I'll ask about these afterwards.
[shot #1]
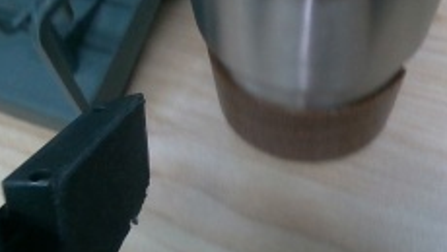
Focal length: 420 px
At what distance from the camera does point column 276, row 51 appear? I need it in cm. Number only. 9.9
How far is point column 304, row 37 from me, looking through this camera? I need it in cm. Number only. 9.3
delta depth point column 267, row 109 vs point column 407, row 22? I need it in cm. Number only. 3.4
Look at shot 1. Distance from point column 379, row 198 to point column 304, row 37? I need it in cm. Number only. 7.2
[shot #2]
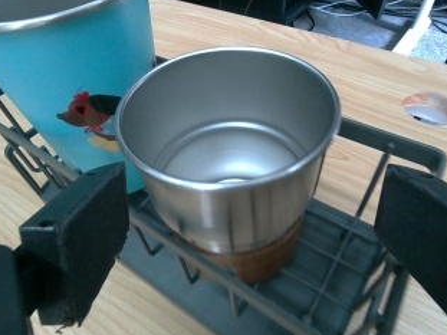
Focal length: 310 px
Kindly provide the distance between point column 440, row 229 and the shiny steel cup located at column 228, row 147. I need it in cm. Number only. 10.1
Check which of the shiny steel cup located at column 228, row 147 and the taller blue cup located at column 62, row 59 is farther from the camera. shiny steel cup
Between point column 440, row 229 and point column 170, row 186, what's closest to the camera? point column 440, row 229
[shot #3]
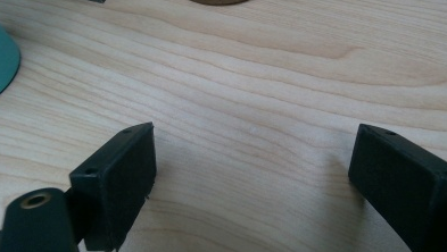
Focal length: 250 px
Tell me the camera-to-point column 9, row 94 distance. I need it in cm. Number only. 12.6
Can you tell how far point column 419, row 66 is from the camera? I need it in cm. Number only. 12.7
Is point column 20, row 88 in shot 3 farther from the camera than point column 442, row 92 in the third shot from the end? no
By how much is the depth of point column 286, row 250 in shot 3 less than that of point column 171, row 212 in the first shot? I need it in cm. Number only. 5.5
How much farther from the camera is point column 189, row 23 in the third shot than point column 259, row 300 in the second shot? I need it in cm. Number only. 5.3
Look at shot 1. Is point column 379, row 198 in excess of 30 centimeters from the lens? no
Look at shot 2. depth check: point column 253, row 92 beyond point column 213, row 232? yes
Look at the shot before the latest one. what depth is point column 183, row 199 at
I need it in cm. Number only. 9.4
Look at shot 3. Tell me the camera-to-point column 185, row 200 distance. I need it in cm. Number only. 10.0
